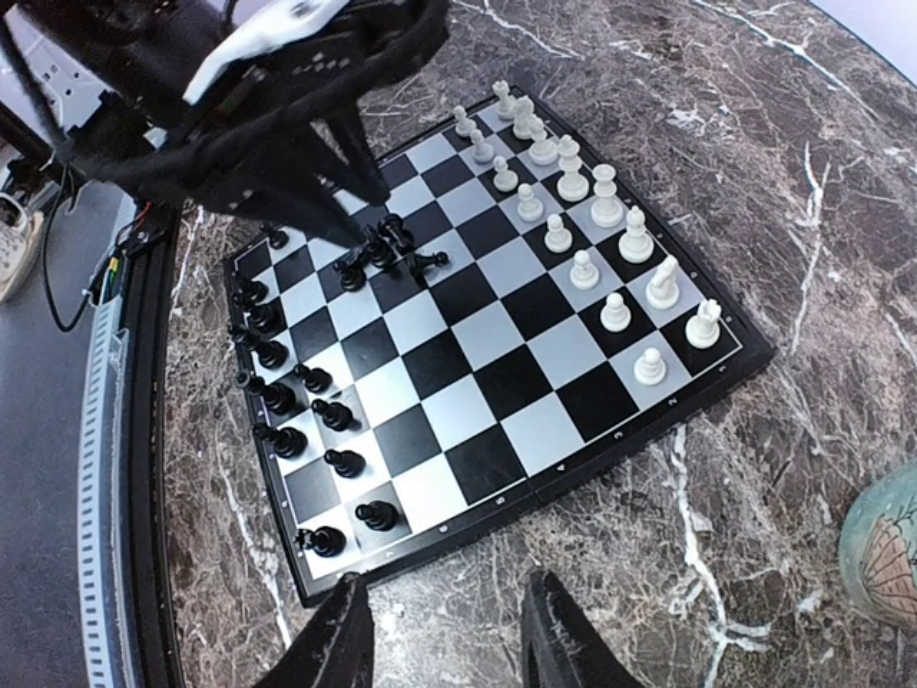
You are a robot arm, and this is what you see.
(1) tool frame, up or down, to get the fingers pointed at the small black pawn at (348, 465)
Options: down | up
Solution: down
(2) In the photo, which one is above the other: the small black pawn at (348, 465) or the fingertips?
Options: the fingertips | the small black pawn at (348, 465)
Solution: the small black pawn at (348, 465)
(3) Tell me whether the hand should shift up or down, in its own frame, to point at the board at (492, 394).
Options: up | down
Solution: down
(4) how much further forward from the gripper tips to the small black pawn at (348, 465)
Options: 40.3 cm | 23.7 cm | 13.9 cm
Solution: 13.9 cm
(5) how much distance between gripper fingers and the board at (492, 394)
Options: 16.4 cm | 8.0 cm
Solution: 16.4 cm
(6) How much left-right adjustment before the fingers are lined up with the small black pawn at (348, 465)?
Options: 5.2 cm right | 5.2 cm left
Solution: 5.2 cm left
